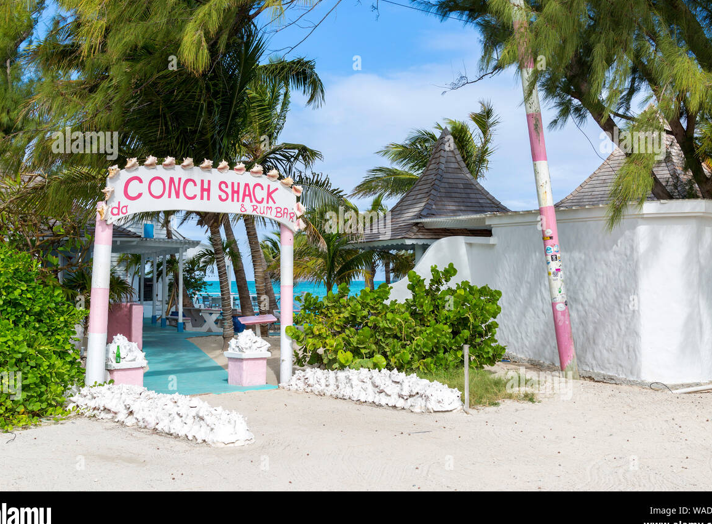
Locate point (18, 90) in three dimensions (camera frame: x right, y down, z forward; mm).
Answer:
(-9140, -4657, 17739)

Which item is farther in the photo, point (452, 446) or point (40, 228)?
point (40, 228)

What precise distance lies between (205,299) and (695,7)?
23615 mm

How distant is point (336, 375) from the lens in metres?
9.34

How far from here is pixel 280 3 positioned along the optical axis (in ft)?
31.0

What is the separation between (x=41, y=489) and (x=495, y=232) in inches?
362

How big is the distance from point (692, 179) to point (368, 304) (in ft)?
26.1

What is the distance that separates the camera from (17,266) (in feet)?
26.2

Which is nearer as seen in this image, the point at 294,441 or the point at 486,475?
the point at 486,475

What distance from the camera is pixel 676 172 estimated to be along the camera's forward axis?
14.1 m

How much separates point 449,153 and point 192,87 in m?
6.79

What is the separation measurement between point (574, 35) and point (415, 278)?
4.30 m

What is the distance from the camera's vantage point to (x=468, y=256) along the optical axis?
41.9 feet

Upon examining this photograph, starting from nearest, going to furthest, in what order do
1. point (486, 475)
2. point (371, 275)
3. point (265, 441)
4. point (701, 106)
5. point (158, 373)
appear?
point (486, 475)
point (265, 441)
point (701, 106)
point (158, 373)
point (371, 275)

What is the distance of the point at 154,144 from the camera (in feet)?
43.0

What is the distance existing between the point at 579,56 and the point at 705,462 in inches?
295

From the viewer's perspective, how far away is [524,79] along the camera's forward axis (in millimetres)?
10458

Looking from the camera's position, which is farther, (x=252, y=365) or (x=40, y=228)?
(x=40, y=228)

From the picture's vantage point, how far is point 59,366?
7.42m

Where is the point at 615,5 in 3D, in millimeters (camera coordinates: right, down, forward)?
(3888, -3842, 9753)

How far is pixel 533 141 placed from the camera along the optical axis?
10.6 metres

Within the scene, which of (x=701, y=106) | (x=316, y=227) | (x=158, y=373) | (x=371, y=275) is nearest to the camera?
(x=701, y=106)

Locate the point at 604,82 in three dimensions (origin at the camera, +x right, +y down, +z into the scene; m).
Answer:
(3.61, -2.62, 9.51)
